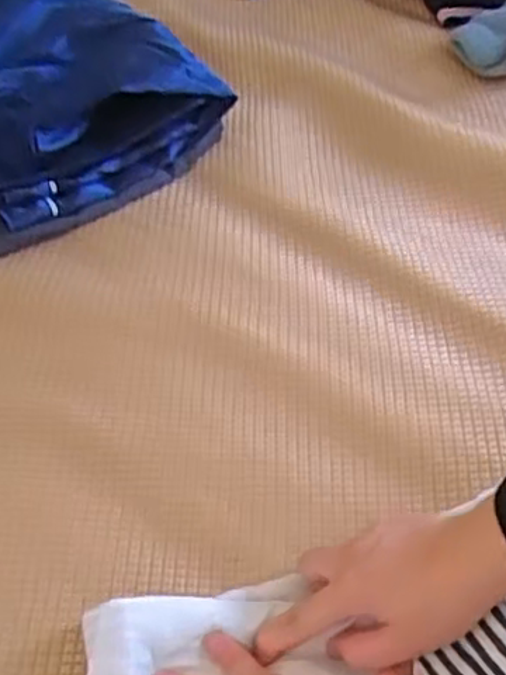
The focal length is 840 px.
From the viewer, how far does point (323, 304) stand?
2.027ft

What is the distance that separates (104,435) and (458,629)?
0.255 metres

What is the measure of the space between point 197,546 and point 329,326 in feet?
0.635

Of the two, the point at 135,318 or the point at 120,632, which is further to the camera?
the point at 135,318

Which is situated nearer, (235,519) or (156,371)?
(235,519)

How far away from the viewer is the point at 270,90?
31.40 inches

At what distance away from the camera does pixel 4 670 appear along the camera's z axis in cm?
44.3

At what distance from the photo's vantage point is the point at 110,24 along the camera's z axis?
750 millimetres

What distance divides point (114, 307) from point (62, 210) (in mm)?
103

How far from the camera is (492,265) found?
640 mm

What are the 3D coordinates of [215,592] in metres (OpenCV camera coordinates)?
(-0.022, 0.150, 0.475)

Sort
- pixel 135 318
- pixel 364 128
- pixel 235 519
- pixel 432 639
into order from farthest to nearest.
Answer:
pixel 364 128 → pixel 135 318 → pixel 235 519 → pixel 432 639

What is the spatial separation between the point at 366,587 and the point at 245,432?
15.7 cm

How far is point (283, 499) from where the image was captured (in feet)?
1.679

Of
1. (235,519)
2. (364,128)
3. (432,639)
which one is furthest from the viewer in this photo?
(364,128)

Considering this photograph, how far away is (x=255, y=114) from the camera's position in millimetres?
780

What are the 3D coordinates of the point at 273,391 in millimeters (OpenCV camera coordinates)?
(14, 38, 566)

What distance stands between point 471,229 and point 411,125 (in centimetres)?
13.3

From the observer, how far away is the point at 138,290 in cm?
63.0

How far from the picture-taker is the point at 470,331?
0.595m

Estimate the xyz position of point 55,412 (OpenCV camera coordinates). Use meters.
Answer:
(-0.130, 0.052, 0.557)

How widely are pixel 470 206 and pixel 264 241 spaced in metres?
0.166

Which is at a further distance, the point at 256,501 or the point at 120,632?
the point at 256,501
